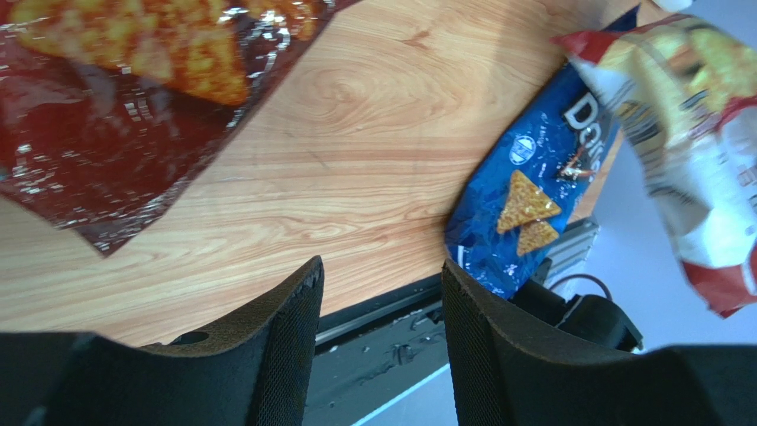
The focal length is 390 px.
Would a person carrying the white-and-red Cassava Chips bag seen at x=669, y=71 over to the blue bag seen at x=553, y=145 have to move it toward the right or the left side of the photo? left
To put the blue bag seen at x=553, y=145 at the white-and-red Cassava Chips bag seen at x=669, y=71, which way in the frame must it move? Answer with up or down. up
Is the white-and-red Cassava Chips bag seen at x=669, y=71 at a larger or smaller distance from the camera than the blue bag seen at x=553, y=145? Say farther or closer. closer
